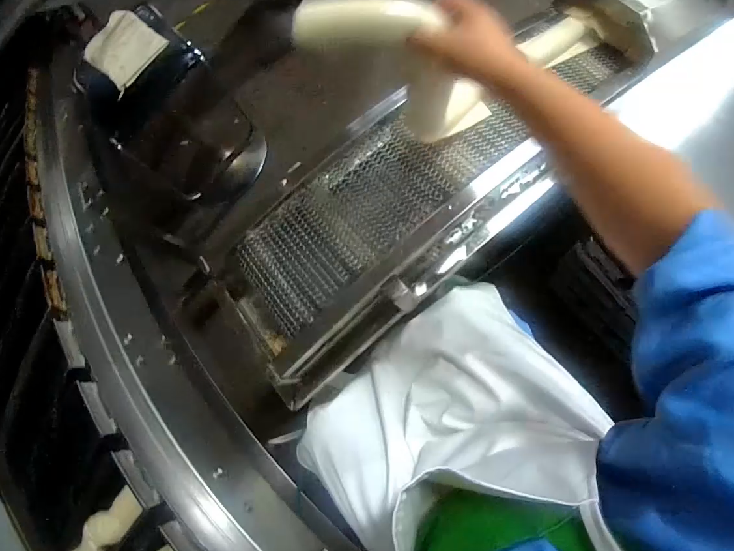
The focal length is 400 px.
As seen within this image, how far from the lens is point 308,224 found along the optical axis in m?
0.54

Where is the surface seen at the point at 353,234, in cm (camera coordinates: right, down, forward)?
(-1.8, -5.3, 52.1)

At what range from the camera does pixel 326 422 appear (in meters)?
0.61

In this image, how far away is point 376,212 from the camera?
52.0 cm

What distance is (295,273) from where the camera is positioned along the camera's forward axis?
52.5 cm

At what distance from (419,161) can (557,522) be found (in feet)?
1.49

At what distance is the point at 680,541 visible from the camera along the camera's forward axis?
0.11 meters

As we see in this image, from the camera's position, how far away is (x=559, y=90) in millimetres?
252

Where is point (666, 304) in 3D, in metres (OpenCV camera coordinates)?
(0.176, 0.015, 0.189)

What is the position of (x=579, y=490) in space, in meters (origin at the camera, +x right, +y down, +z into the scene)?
(0.131, 0.140, 0.205)

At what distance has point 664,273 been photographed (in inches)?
7.59

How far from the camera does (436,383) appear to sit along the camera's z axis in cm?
56.3

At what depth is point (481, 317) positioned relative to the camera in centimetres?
56.6
